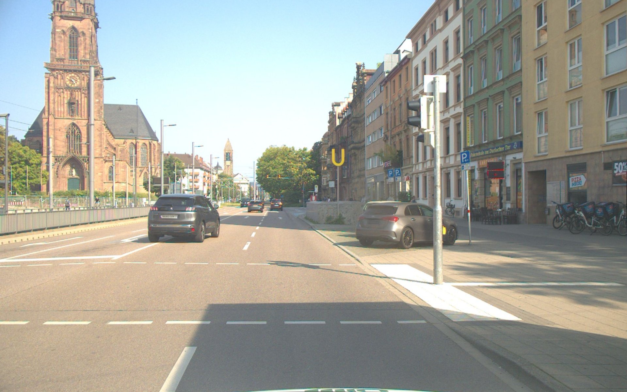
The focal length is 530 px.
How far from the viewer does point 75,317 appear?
648 centimetres

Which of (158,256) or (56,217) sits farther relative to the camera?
(56,217)

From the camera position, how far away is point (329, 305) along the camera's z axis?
7.40 meters

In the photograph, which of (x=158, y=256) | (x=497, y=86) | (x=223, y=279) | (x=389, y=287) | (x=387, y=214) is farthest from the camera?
(x=497, y=86)

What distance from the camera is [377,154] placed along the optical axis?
200 feet

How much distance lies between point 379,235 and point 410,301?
28.6 ft

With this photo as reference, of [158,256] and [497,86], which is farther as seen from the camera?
[497,86]

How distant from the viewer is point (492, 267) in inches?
477

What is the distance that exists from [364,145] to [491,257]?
216 feet

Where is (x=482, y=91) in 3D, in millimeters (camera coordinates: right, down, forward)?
(10940, -6465, 35198)

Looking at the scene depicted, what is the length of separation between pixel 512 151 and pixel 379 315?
1045 inches

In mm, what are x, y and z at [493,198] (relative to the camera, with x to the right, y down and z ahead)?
(11467, 349, 34629)

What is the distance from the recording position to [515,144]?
30435 millimetres

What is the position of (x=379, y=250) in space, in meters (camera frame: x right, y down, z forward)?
(1.84, 1.65, 15.86)

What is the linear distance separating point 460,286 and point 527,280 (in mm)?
1789

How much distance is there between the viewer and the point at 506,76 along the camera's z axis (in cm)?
3168

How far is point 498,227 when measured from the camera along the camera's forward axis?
88.9ft

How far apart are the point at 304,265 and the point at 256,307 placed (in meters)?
5.01

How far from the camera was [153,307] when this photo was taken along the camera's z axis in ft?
23.6

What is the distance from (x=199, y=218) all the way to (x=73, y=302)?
978 cm

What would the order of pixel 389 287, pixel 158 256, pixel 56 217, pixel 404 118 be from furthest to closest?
pixel 404 118 > pixel 56 217 > pixel 158 256 > pixel 389 287

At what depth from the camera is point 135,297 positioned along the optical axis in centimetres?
782
